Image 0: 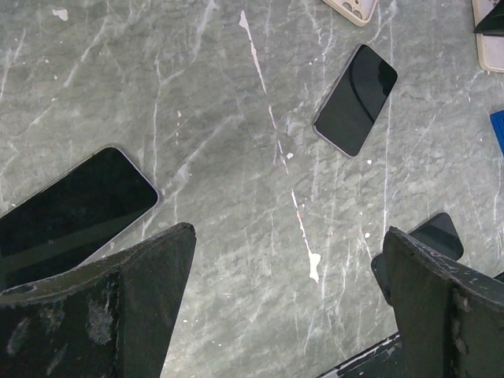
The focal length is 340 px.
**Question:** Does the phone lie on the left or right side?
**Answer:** Right

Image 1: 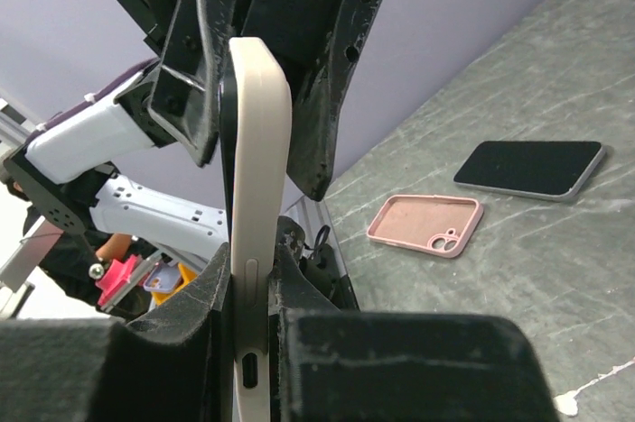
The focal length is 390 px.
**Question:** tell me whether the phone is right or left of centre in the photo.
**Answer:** Right

